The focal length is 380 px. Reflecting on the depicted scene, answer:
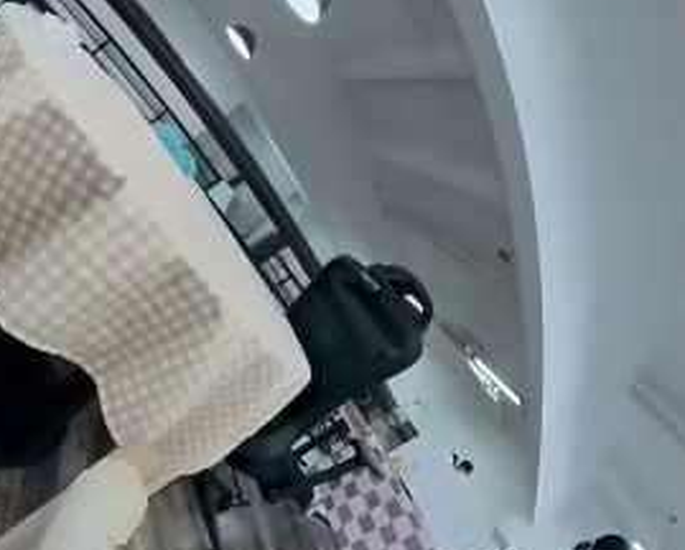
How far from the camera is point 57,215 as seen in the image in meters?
0.354

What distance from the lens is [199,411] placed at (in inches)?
21.13

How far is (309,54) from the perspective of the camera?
16.294 feet

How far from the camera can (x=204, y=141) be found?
6041 mm

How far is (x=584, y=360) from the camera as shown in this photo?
3099 millimetres

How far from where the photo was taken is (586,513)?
427.3cm

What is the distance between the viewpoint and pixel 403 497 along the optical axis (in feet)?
4.662

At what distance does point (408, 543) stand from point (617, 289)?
8.543 ft

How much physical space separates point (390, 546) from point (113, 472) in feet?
4.895

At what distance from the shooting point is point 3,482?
60.1cm

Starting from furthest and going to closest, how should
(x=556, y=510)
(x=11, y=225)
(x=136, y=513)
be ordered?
(x=556, y=510) → (x=11, y=225) → (x=136, y=513)

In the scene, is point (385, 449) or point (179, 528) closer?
point (179, 528)

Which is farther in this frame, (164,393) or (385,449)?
(385,449)

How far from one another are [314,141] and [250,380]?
221.41 inches

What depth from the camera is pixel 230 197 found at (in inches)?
247.30

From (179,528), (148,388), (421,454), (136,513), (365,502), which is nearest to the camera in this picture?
(136,513)

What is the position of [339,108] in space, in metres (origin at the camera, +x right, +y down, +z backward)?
(0.005, -2.315, -5.573)

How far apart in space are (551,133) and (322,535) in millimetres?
2856

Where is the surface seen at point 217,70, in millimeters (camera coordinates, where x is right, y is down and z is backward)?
(-1613, -2971, -5378)

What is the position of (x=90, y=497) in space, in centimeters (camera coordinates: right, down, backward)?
(-12.7, 10.5, -14.5)

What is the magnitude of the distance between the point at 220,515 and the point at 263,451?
0.723 metres

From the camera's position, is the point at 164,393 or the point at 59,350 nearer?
the point at 59,350

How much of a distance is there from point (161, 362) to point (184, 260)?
13.6 centimetres
